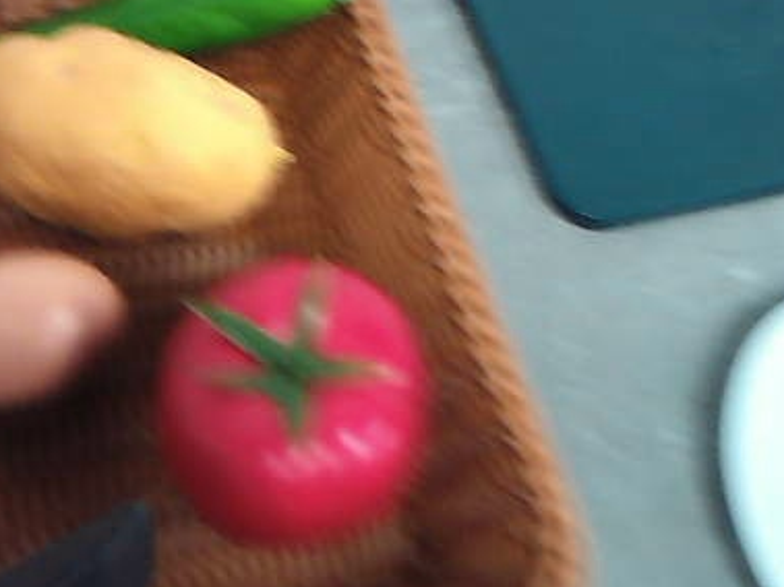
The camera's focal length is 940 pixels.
> If a visual-servo error is the shiny round red tomato at (x=294, y=399)'s pixel position minus the lumpy yellow-orange fruit at (x=121, y=137)'s, does the x part of that error point right or left?
Right
> On a centred gripper, which side is a bumper pad against the lumpy yellow-orange fruit at (x=121, y=137) least needed, left or right?
Right
> If rows were numbered upward starting from the bottom edge, which of the lumpy yellow-orange fruit at (x=121, y=137) or the long green pepper at (x=168, y=13) would be in a lower-numbered row?
The lumpy yellow-orange fruit
> Once the picture is given a quarter turn to the right, is the shiny round red tomato at (x=294, y=399) positioned lower or higher than the pale brown egg at (x=11, y=327)?
Lower
> In a swap of the pale brown egg at (x=11, y=327) and the long green pepper at (x=168, y=13), is the pale brown egg at (x=11, y=327)'s trip across the image toward the right or left?
Right
